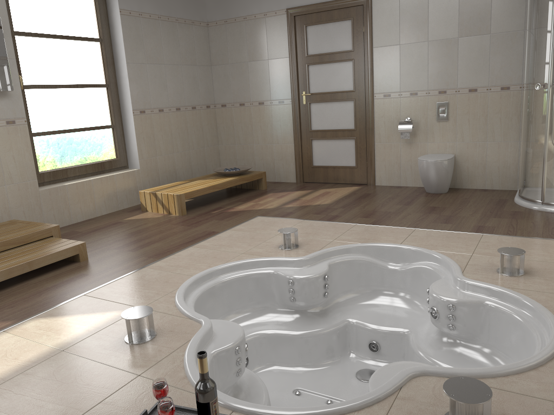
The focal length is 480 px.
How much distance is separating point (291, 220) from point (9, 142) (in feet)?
8.43

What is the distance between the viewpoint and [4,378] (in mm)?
2054

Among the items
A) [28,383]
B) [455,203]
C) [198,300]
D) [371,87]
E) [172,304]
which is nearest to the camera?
[28,383]

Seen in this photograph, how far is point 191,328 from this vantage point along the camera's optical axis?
240cm

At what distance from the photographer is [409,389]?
179 cm

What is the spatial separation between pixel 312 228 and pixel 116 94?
287cm

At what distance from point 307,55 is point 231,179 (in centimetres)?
178

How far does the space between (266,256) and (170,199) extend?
1.83 meters

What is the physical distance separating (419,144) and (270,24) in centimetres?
237

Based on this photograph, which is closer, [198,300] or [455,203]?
[198,300]

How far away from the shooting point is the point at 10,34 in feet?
13.6

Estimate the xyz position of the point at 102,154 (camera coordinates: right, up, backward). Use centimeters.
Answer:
(-192, 59, -529)

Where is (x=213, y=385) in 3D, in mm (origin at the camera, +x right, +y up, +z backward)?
(-205, -573, -1546)

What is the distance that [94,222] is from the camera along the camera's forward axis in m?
4.80

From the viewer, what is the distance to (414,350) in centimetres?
284

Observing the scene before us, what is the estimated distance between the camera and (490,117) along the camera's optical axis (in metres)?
4.93

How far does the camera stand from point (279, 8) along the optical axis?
5832mm

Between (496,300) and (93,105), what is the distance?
4.37 m

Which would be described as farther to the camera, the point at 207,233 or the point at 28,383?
the point at 207,233

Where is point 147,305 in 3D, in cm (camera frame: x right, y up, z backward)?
(-73, -55, -271)

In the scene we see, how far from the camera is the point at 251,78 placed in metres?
6.24

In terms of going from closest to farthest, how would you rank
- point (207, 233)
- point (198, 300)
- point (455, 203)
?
1. point (198, 300)
2. point (207, 233)
3. point (455, 203)

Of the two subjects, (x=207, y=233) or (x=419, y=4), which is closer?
(x=207, y=233)
